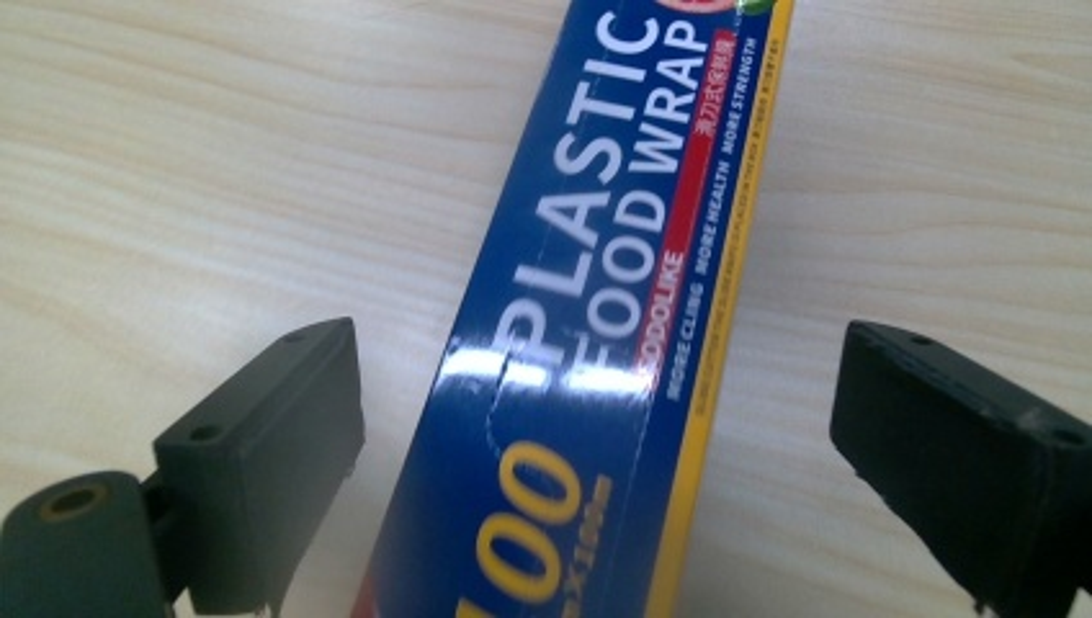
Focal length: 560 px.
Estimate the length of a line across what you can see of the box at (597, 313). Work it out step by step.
Physical span ≈ 4.8 cm
Opposite edges: (468, 287), (728, 341)
Span in the image = √((728 − 468)² + (341 − 287)²) = 266 px
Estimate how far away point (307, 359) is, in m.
0.079
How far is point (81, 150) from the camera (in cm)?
18.2
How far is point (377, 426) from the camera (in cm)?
15.3
